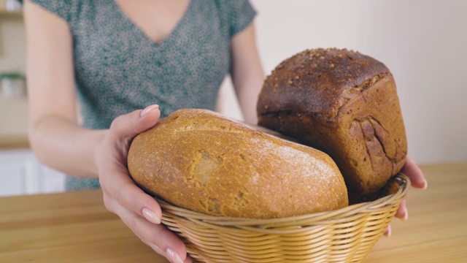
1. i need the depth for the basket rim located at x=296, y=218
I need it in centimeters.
57.7 cm.
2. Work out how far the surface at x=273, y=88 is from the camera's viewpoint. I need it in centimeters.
81.4 cm.
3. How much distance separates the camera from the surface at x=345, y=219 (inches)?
23.5 in.
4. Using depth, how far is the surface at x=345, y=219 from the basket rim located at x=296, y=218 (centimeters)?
5.6 cm.
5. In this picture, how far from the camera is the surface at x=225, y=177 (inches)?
24.1 in.
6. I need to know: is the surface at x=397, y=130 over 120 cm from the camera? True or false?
False.
